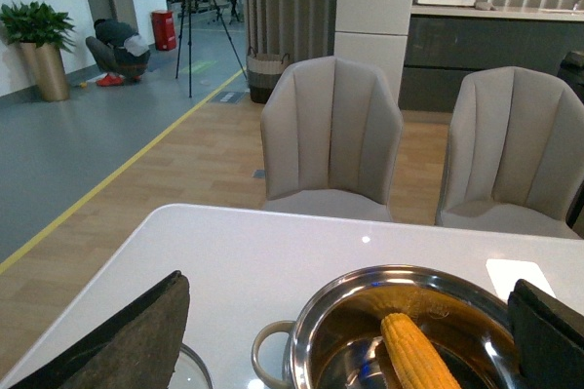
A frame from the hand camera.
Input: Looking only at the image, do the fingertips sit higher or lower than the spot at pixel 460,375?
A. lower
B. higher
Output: B.
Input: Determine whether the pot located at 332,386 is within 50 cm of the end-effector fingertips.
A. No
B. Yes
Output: B.
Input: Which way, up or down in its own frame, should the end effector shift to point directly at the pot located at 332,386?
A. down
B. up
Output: A.
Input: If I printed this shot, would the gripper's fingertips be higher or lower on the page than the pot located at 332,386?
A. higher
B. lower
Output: A.
